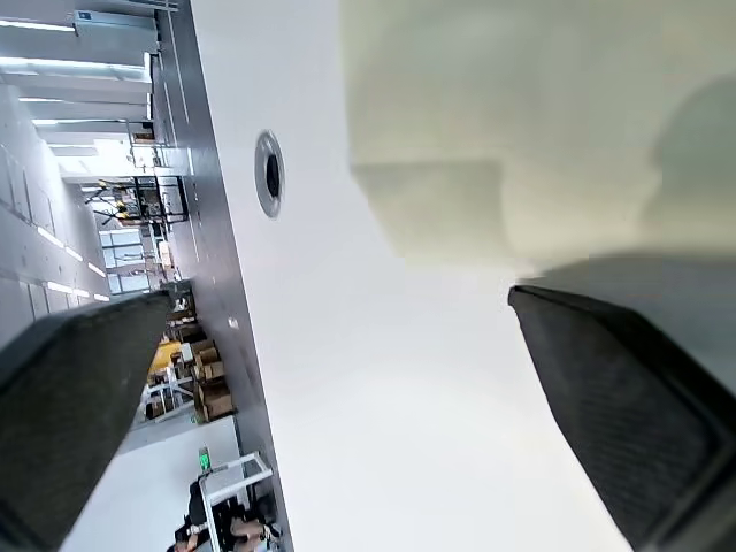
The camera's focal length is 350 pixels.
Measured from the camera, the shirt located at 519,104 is 0.09 m away.
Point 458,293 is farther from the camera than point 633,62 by 0.05 m.
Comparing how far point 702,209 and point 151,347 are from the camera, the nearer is point 702,209.
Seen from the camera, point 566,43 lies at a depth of 0.07 m.
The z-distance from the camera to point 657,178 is 0.07 m.
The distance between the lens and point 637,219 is 0.07 m.
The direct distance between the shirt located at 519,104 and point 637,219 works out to 0.04 m.
